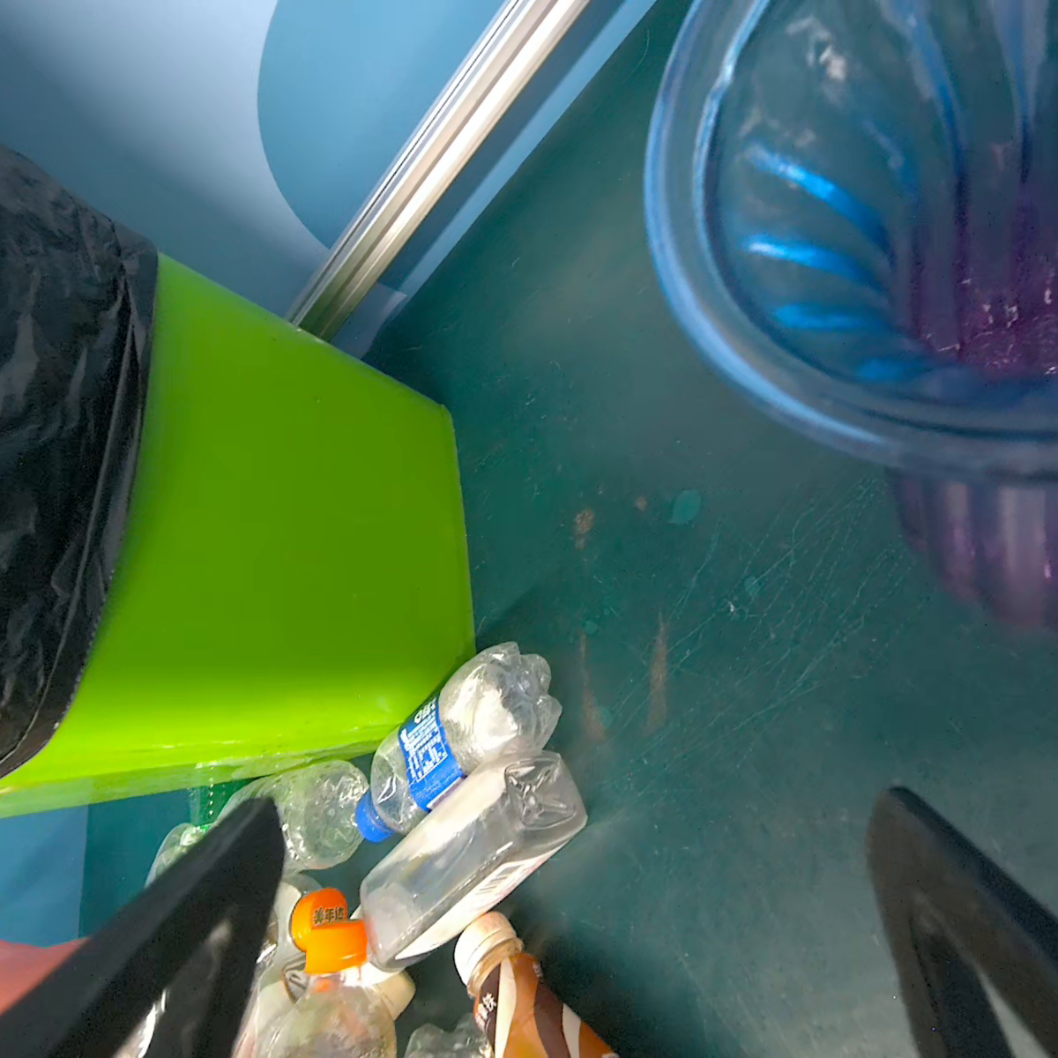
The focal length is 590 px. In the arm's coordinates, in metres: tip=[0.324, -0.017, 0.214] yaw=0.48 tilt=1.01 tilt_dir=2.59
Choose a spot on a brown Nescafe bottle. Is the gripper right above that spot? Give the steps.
Brown Nescafe bottle: pixel (525, 1019)
Going straight down, the gripper lands at: (862, 753)
Gap right in the picture ≈ -0.154 m
Gap up in the picture ≈ -0.109 m
Picture right, in the arm's axes = (cos(yaw), sin(yaw)) = (cos(0.48), sin(0.48)) = (0.887, 0.462)
Picture up, in the arm's axes = (-sin(yaw), cos(yaw)) = (-0.462, 0.887)
Move = gap right · picture right + gap up · picture up = -0.154 · (0.887, 0.462) + (-0.109) · (-0.462, 0.887) = (-0.086, -0.168) m
New position = tip + move = (0.324, -0.017) + (-0.086, -0.168) = (0.238, -0.185) m
Length of the move = √((-0.086)² + (-0.168)²) = 0.189 m
Lined up (within 0.02 m)? 0.189 ≥ 0.02, so no
